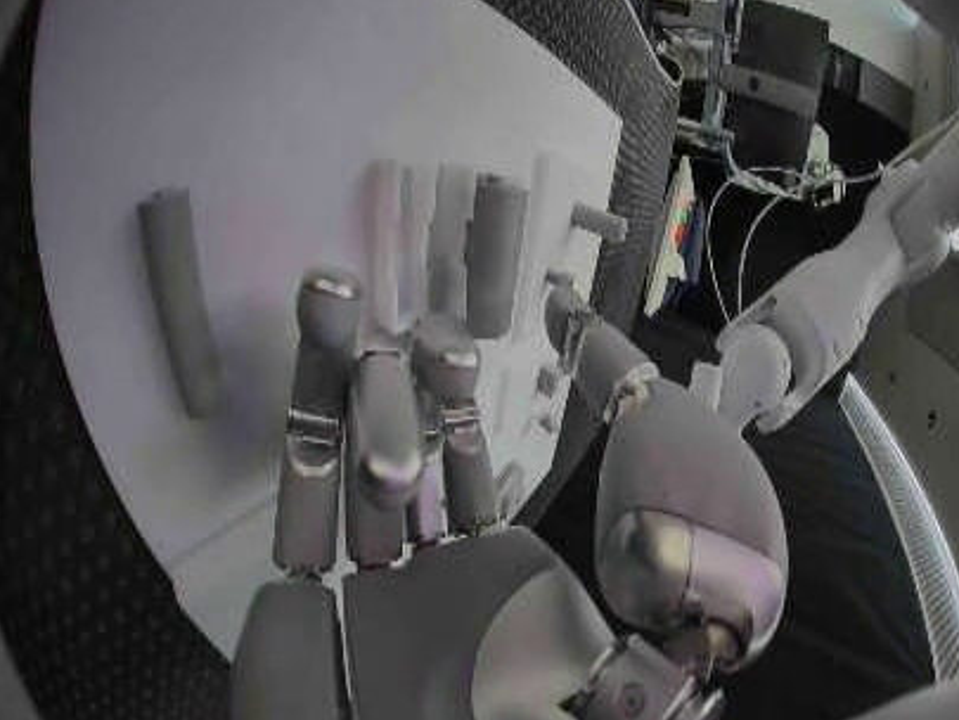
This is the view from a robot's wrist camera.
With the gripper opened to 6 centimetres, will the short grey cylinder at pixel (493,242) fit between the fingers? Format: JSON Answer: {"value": true}
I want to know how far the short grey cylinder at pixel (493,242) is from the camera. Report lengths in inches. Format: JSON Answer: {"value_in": 5.3}
